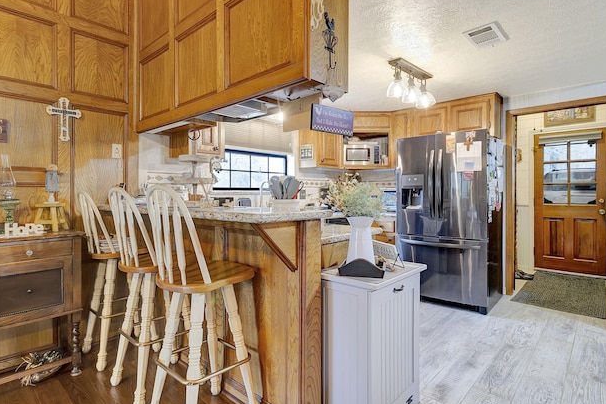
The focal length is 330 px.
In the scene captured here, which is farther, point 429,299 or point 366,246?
point 429,299

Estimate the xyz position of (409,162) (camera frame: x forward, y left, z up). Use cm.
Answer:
(371, -118, 44)

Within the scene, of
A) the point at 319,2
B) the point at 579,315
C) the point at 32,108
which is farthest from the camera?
the point at 579,315

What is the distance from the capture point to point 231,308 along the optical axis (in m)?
1.56

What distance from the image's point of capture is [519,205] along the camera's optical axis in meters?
5.09

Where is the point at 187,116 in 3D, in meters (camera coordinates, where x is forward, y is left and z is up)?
(2.09, 0.72, 0.53)

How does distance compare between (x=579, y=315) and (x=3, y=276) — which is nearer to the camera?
(x=3, y=276)

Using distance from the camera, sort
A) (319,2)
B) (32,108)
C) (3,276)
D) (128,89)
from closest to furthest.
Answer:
1. (319,2)
2. (3,276)
3. (32,108)
4. (128,89)

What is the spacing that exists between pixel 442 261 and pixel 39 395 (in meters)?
3.38

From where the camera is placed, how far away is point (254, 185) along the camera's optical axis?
13.6 ft

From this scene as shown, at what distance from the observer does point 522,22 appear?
2.24 m

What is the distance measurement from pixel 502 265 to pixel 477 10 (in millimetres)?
2923

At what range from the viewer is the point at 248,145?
13.0 feet

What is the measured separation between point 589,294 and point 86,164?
17.2ft

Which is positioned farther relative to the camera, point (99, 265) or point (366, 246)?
point (99, 265)

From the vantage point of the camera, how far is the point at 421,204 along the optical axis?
3.61m

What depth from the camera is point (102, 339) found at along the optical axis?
2.07m

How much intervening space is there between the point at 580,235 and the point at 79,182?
19.8ft

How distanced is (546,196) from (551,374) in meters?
3.70

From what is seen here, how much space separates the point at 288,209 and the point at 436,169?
237 cm

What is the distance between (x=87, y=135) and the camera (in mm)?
2396

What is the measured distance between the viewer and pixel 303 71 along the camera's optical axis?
1.40 meters

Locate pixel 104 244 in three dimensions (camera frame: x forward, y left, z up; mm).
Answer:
(2157, 1291, -277)
